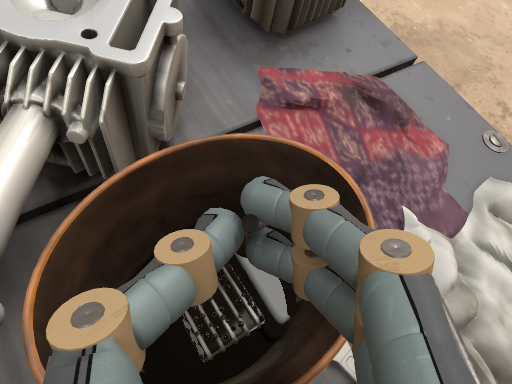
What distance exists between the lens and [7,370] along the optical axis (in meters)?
0.18

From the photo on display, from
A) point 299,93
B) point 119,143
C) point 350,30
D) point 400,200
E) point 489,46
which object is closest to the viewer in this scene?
point 119,143

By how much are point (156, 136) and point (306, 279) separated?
0.15 m

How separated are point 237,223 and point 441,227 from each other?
0.21 meters

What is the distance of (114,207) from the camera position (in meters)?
0.14

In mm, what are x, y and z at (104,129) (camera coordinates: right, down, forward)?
(-73, -30, 174)

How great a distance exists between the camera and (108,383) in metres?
0.06

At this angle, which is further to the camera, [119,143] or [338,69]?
[338,69]

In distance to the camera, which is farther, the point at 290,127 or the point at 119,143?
the point at 290,127

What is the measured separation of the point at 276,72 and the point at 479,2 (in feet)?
4.64

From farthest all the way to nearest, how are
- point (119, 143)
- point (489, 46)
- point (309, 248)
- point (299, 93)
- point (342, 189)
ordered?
point (489, 46) → point (299, 93) → point (119, 143) → point (342, 189) → point (309, 248)

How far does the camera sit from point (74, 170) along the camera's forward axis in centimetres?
21.2

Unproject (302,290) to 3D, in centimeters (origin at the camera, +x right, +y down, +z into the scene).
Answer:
(1.4, 2.9, 10.7)

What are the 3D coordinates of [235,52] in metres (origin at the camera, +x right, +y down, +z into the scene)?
(-0.018, -0.123, 0.316)

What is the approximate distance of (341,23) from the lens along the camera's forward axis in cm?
36.1

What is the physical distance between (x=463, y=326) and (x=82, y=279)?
21.1cm

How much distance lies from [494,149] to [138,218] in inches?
11.88

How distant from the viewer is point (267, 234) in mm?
117

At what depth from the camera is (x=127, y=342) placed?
0.255 ft

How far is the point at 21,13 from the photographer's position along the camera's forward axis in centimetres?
17.3

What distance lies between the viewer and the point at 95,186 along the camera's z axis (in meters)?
0.24

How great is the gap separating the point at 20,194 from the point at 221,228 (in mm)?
107

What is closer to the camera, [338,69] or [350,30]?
[338,69]
